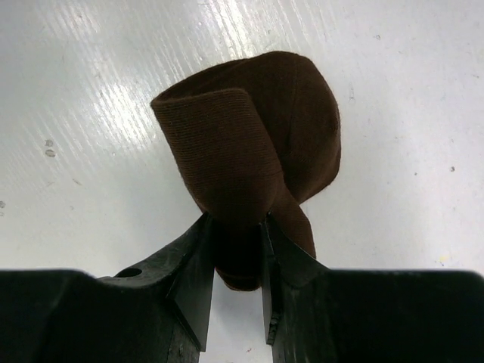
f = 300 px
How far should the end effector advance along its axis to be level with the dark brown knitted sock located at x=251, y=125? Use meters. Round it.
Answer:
0.02 meters
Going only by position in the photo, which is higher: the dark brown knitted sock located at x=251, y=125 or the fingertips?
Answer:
the dark brown knitted sock located at x=251, y=125
